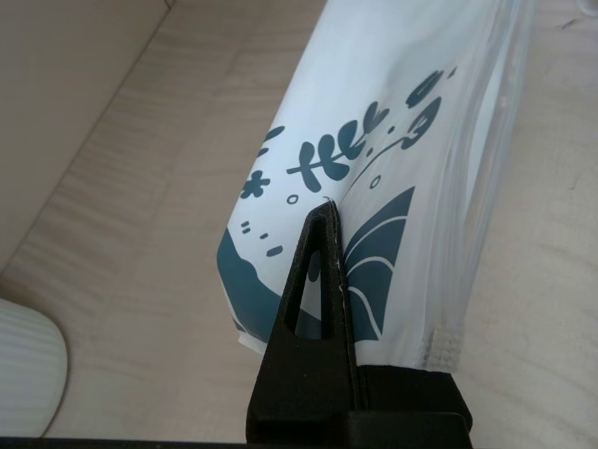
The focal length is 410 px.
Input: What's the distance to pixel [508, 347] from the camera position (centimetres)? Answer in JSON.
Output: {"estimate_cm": 17.6}
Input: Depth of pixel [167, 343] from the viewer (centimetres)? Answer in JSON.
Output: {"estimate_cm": 22.4}
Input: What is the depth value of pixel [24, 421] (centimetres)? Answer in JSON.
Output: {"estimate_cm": 20.8}
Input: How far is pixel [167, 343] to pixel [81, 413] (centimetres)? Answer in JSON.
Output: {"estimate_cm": 5.9}
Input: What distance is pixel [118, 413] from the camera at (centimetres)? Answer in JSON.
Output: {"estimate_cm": 21.2}
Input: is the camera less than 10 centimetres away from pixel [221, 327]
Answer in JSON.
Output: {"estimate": false}
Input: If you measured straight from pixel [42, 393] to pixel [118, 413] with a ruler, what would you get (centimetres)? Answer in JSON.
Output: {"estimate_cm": 4.3}
